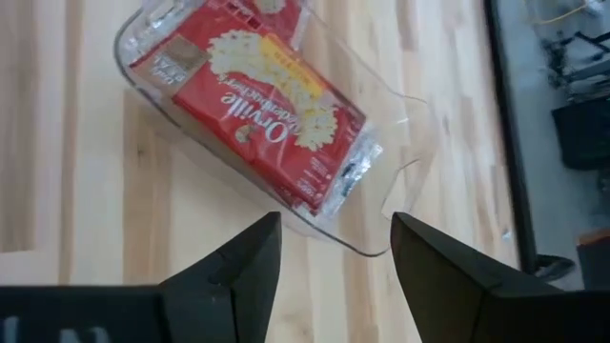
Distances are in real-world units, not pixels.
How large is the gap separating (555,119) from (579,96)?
41.6cm

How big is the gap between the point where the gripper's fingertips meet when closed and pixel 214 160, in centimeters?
23.5

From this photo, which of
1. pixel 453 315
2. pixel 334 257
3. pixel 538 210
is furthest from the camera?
pixel 538 210

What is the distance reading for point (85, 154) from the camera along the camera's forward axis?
0.870 ft

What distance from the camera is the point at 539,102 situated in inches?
90.62

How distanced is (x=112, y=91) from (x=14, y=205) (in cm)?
11.8

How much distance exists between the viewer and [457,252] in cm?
7.4

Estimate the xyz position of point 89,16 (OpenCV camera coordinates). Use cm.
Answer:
(-19.6, -13.9, 27.2)

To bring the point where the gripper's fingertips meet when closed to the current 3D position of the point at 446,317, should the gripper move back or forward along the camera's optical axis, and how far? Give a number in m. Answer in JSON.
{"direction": "back", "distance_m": 0.038}

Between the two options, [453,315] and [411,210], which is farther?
[411,210]

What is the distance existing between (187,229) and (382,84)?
0.317 meters

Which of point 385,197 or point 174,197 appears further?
point 385,197

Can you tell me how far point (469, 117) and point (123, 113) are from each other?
1.668 feet

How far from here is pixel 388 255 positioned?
41.6 cm

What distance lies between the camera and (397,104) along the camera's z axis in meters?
0.448

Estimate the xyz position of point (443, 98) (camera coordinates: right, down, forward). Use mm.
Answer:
(216, -120, 500)

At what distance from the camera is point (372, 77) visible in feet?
1.408

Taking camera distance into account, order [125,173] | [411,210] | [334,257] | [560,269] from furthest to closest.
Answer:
[560,269], [411,210], [334,257], [125,173]

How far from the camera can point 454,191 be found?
0.488 meters

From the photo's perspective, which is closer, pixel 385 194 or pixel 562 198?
pixel 385 194

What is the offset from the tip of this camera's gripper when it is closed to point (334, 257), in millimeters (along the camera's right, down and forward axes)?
(19, 85, 270)

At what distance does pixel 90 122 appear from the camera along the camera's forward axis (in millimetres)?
268

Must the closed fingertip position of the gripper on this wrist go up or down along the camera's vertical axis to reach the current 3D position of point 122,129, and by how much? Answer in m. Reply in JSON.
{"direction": "up", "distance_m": 0.058}

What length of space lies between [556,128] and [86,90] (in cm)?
292.3

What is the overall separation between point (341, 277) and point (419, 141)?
0.757 ft

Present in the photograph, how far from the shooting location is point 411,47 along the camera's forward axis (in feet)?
1.566

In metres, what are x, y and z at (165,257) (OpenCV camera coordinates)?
(-0.137, 0.080, 0.293)
